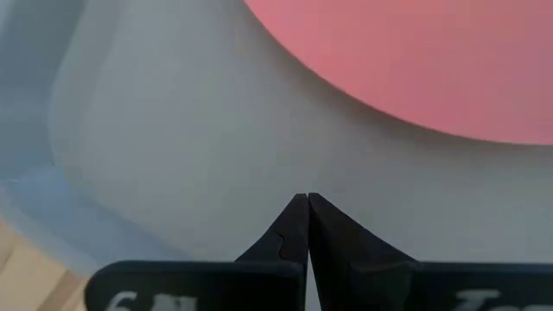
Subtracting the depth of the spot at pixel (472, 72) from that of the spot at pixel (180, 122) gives 24 mm.
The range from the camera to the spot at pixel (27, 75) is 139 mm.
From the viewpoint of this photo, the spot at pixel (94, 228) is 140 mm away.
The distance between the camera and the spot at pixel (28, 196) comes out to 143 mm.
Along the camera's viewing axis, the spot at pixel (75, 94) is 141 mm out.
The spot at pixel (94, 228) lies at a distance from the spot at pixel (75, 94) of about 69 mm.
